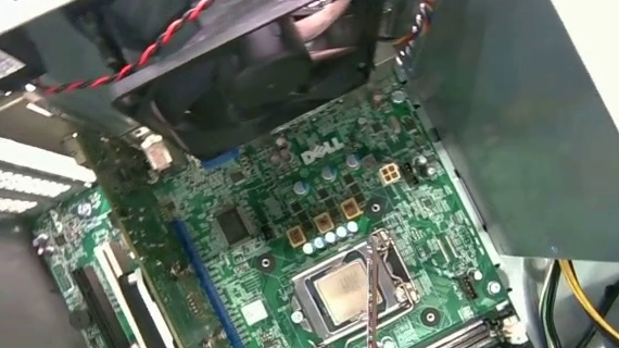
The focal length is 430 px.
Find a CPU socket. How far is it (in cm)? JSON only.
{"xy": [331, 291], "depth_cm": 25.8}
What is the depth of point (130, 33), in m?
0.125
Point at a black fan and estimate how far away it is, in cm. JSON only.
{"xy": [274, 52], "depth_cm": 15.2}
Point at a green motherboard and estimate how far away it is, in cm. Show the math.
Pixel: (244, 251)
Endpoints: (81, 331), (481, 244)
Apparent size = √((481 - 81)² + (331 - 244)²) = 409 px
True size ≈ 25.1 cm
Distance from the camera = focal length × true size / apparent size = 430 × 25.1 / 409 = 26.4 cm
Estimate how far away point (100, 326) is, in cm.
25.1
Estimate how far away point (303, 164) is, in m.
0.266
